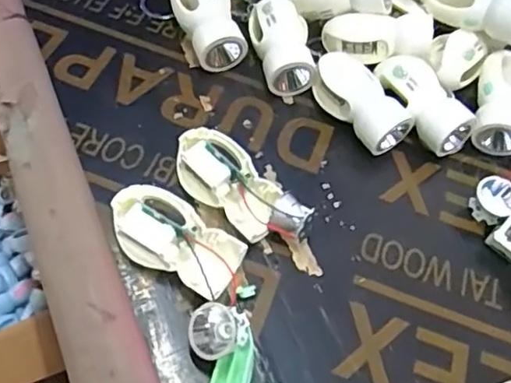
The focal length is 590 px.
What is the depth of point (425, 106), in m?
0.331
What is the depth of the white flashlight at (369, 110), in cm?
34.2
